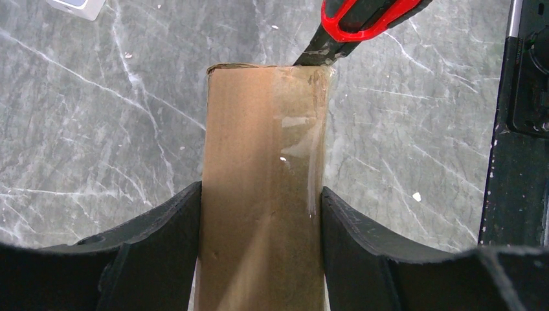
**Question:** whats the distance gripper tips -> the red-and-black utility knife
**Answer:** 9.0 cm

